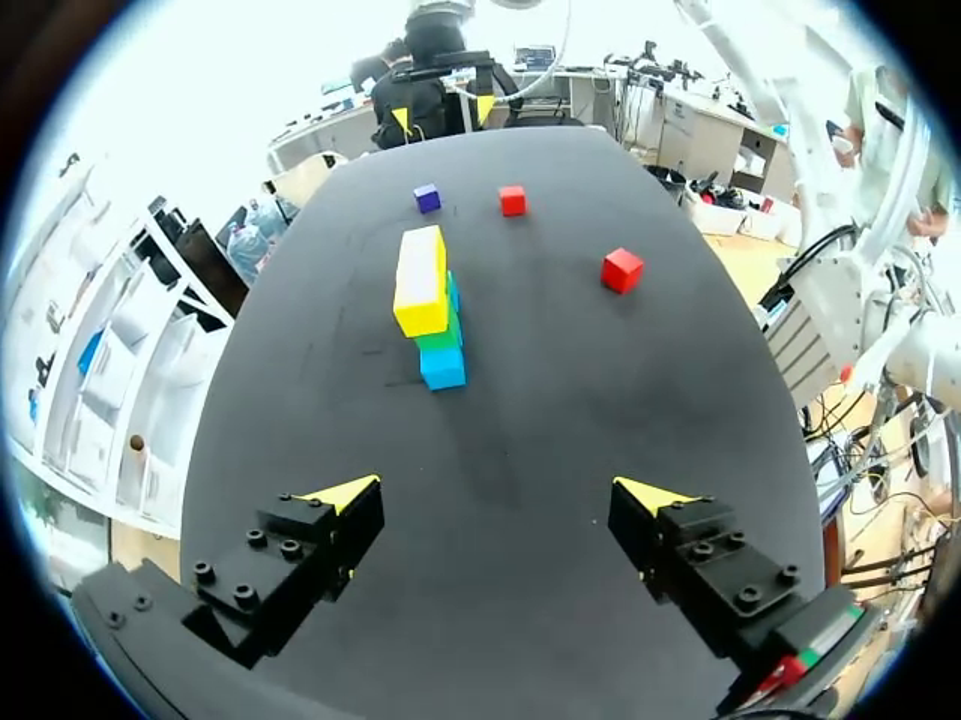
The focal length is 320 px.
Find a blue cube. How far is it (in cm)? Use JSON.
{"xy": [442, 366], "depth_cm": 24.0}
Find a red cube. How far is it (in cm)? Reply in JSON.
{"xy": [622, 270], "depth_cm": 27.5}
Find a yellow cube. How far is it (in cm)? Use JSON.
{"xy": [418, 293], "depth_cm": 19.8}
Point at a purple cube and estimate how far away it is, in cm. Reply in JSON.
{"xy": [428, 198], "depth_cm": 39.8}
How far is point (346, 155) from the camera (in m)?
2.435
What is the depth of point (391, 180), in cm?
50.8
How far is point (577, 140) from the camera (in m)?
0.542
